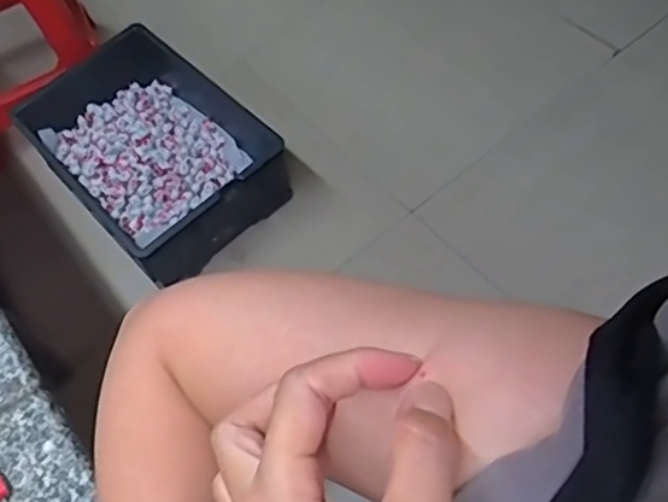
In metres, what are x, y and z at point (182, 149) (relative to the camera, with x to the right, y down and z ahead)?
(-0.356, -0.238, 1.588)

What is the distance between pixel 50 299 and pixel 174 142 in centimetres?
46.1

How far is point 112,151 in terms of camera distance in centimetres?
155.3

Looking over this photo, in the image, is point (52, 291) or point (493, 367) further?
point (52, 291)

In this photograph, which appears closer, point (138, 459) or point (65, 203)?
point (138, 459)

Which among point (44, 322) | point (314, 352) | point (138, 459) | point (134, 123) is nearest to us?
point (314, 352)

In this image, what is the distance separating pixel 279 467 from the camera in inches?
7.43

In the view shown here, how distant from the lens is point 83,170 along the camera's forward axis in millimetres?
1531

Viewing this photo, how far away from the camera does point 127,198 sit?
4.910 feet

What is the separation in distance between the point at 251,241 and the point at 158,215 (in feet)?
0.70

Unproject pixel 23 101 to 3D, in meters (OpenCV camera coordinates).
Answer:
(-0.729, -0.349, 1.568)

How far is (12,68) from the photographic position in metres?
2.07

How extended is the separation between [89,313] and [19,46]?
40.19 inches

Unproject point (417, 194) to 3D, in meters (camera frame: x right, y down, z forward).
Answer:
(0.190, -0.128, 1.603)

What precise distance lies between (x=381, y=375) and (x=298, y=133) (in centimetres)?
144.5

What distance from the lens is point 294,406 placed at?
199 mm

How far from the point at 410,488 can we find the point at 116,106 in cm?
165.5

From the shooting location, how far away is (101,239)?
155.7 cm

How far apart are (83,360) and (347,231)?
64.2 cm

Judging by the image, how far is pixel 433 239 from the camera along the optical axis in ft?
4.93

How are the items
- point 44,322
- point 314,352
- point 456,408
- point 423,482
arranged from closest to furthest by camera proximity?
point 423,482
point 456,408
point 314,352
point 44,322

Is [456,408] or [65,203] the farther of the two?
[65,203]

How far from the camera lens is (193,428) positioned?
298mm
